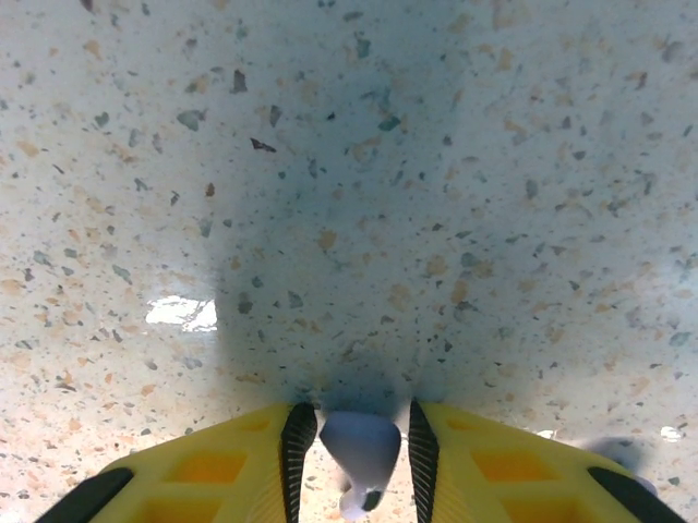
<question>How far am I from the lilac earbud at column 362, row 441, measured at the fingertips? (Unit: inches) Answer in a sentence.</question>
<answer>Measured at the fingertips, my distance to the lilac earbud at column 362, row 441 is 0.3 inches.</answer>
